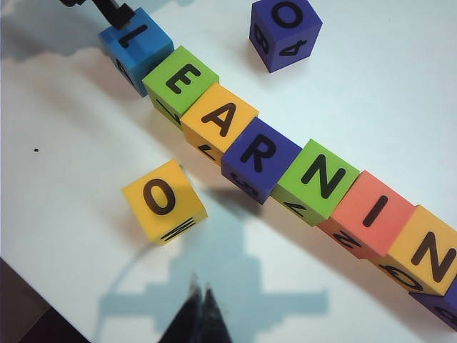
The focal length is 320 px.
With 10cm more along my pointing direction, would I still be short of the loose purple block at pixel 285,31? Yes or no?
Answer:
yes
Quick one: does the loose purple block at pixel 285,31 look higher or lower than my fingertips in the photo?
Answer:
The loose purple block at pixel 285,31 is higher in the photo.
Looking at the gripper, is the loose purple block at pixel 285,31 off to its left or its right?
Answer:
That's right.
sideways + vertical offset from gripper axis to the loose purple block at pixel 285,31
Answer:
You'd move 5.2cm right and 3.4cm up.
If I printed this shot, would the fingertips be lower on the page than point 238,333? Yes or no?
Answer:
No.
